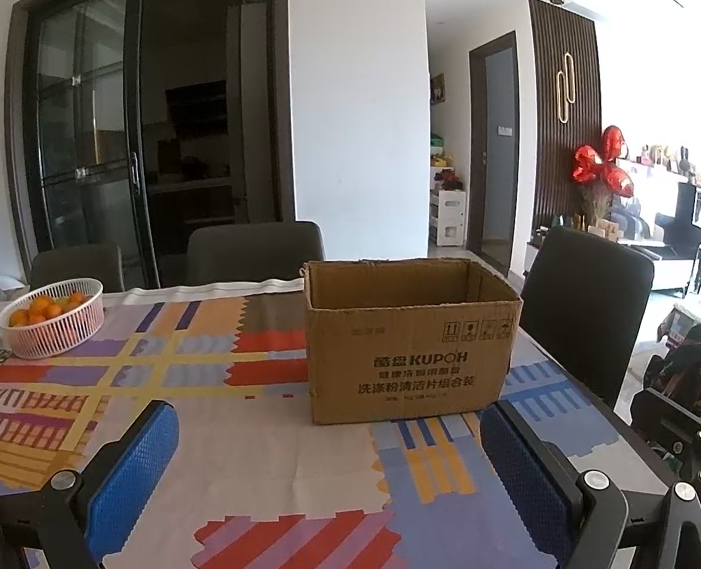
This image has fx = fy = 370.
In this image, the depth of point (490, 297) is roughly 0.45 m.
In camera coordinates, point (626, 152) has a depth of 2.28 m.
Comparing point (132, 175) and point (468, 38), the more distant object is point (468, 38).
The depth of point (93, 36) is 1.20 m.
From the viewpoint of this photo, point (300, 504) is 0.30 m away.
